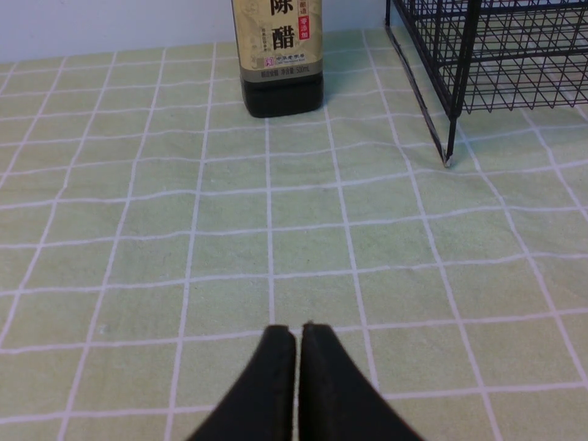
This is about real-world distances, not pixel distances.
The Euclidean distance from pixel (149, 66) to pixel (65, 237) measures 0.25 m.
The direct distance between pixel (521, 386) and pixel (256, 71) works out to 0.29 m.
The vector from pixel (107, 377) to pixel (486, 78) has a length of 0.40 m.
The range from the camera to pixel (65, 237) is 0.37 m.
Between pixel (468, 156) and pixel (486, 78), the lens is nearest to pixel (468, 156).
The estimated depth of pixel (256, 71) from the camera is 0.43 m.
Of pixel (149, 66) and pixel (521, 386), nearest the camera position is pixel (521, 386).
From where the picture was taken, pixel (107, 377) is about 0.28 m away.
